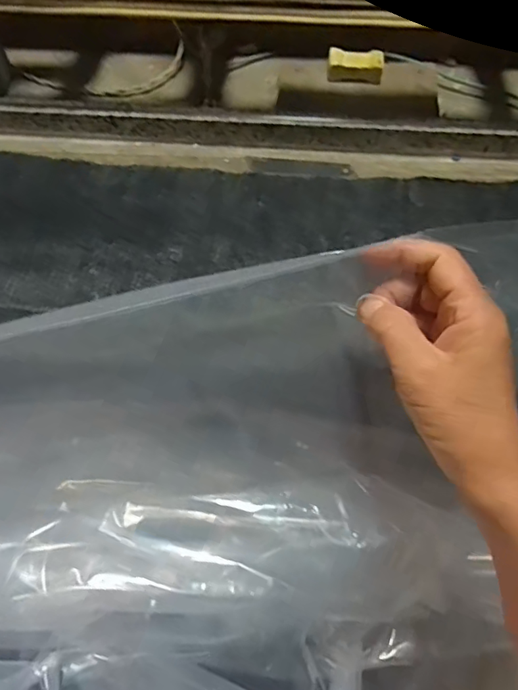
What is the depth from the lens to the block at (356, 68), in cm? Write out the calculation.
Opposite edges: (327, 64), (383, 68)
True span across the view: about 5.2 cm
Apparent span = sqrt((383 - 327)^2 + (68 - 64)^2) = 56 px
Focal length: about 500 px
Depth = focal length * true span / apparent span = 500 * 5.2 / 56 = 46.4 cm
